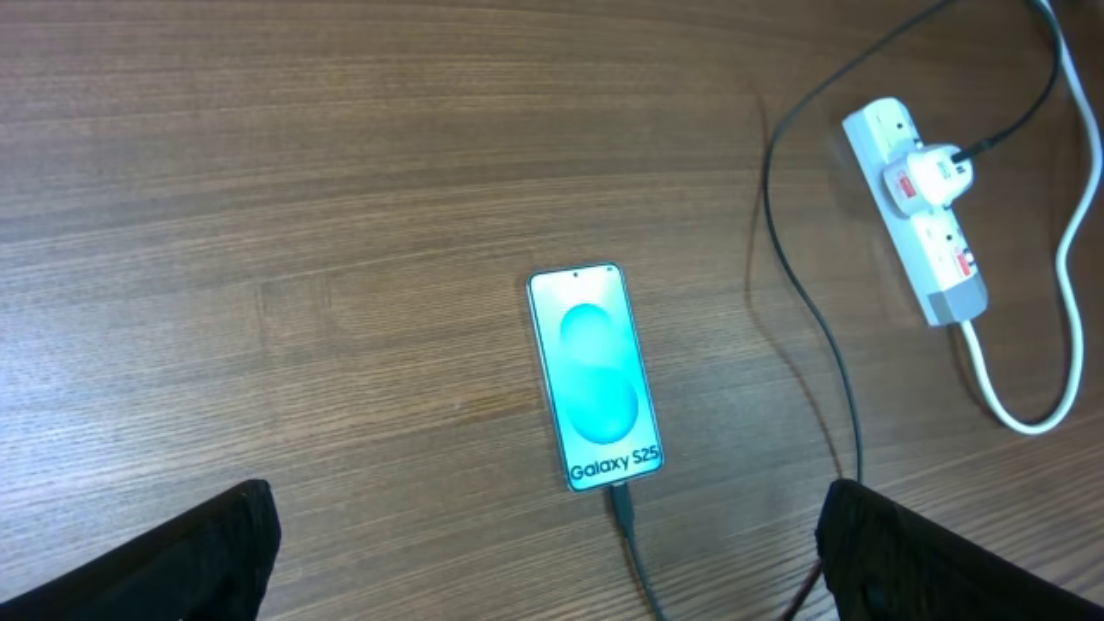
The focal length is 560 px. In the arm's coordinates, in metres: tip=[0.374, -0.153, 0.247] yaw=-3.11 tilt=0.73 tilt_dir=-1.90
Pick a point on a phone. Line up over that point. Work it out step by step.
Phone: at (592, 361)
Where the gripper would land: (419, 456)
Gap right in the image: about 0.110 m
Gap up in the image: about 0.063 m
Image right, in the arm's axes = (cos(yaw), sin(yaw)) = (cos(-3.11), sin(-3.11)) = (-1.000, -0.032)
Image up, in the arm's axes = (-sin(yaw), cos(yaw)) = (0.032, -1.000)
Move = gap right * image right + gap up * image up = 0.110 * (-1.000, -0.032) + 0.063 * (0.032, -1.000) = (-0.108, -0.067) m
New position = tip + move = (0.374, -0.153) + (-0.108, -0.067) = (0.266, -0.220) m
Distance to move = sqrt((-0.108)^2 + (-0.067)^2) = 0.127 m
Lined up before moving (within 0.02 m)? 0.127 >= 0.02, so no
